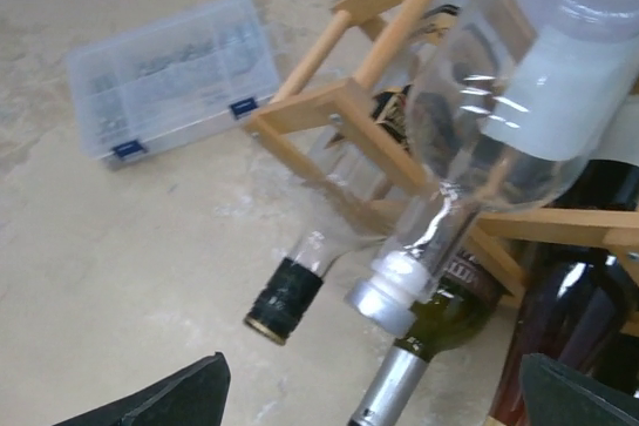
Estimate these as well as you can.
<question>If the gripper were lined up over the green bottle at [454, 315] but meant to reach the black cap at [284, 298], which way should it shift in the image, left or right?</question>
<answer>left</answer>
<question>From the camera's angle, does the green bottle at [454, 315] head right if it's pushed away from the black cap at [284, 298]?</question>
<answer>yes</answer>
